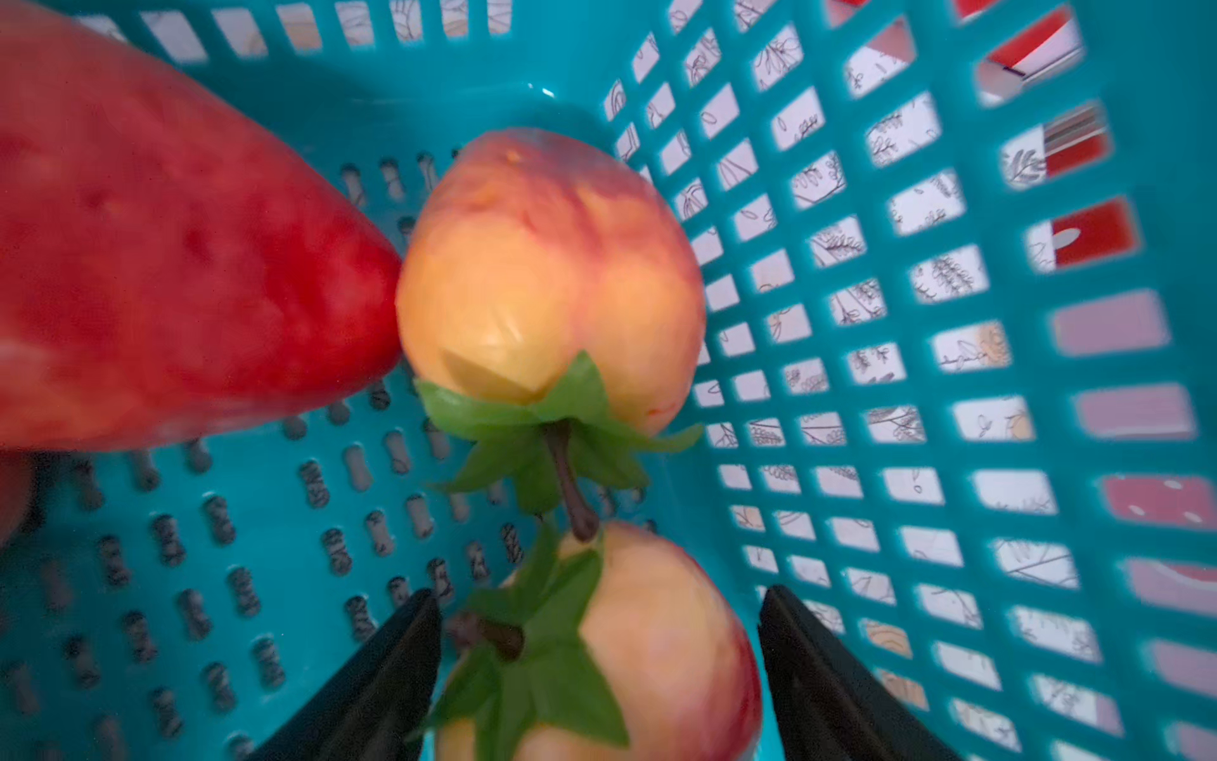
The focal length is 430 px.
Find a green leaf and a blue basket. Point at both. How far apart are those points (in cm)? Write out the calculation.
Green leaf: at (577, 688), depth ≈ 6.0 cm
Blue basket: at (991, 537), depth ≈ 6.6 cm
Difference in the image plane ≈ 6.7 cm
Depth difference = 6.6 − 6.0 = 0.6 cm
Total distance = √(difference in the image plane² + depth difference²) = √(6.7² + 0.6²) = 6.7 cm
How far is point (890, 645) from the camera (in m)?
0.09
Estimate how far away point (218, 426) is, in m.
0.07
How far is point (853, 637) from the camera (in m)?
0.09
